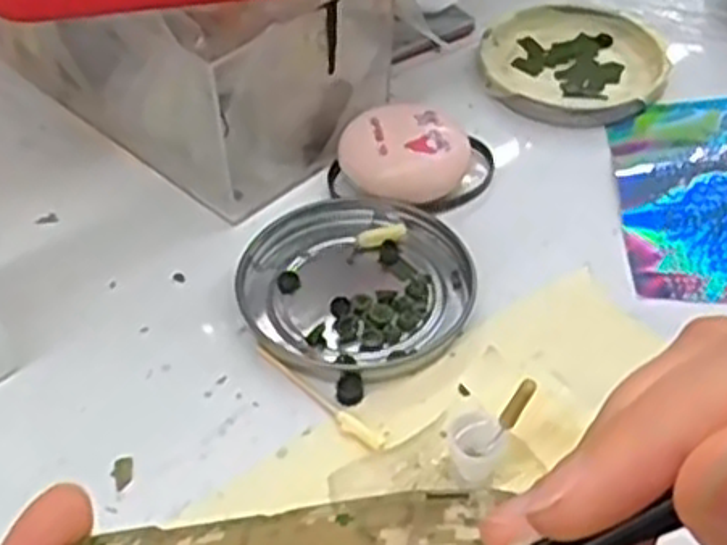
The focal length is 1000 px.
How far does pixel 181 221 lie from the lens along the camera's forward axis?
1.220 feet

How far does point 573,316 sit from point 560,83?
0.455ft

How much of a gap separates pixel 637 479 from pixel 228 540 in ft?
0.288

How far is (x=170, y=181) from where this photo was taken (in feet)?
1.268

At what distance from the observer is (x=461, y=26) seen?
45.4cm

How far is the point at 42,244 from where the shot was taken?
1.203 feet

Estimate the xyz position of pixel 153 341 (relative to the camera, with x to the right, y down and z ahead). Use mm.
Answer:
(-69, 23, 332)

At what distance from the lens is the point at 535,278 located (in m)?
0.353

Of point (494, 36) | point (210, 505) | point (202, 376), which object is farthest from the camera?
point (494, 36)

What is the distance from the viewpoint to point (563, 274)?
1.156 feet

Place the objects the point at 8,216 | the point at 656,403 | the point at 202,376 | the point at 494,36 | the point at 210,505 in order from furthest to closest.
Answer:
the point at 494,36 > the point at 8,216 > the point at 202,376 > the point at 210,505 > the point at 656,403

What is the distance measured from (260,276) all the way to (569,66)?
0.593ft

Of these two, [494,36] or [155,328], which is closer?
[155,328]

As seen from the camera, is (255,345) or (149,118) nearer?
(255,345)

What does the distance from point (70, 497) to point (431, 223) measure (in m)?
0.185

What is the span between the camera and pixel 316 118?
0.383m

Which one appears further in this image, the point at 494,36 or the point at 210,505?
the point at 494,36

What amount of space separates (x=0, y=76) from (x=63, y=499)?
0.914 feet

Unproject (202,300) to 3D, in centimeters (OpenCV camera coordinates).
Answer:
(-5.5, 1.0, 34.2)

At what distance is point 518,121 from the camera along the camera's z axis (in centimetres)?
41.7

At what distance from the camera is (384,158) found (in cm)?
36.4

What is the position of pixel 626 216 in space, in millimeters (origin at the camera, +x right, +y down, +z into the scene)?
(99, -21, 371)

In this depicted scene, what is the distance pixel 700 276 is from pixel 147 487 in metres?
0.202
